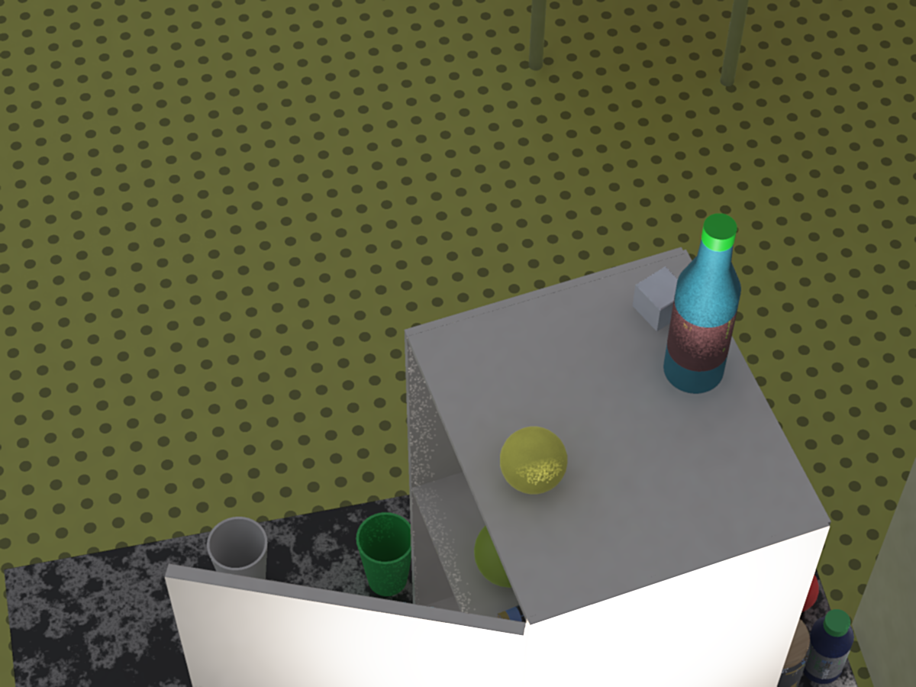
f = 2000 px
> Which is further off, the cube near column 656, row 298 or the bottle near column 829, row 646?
the bottle
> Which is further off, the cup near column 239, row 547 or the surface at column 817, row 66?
the surface at column 817, row 66
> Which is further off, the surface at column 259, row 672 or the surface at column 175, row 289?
the surface at column 175, row 289
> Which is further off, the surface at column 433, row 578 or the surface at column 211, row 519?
the surface at column 211, row 519
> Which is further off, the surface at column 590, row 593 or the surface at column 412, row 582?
the surface at column 412, row 582
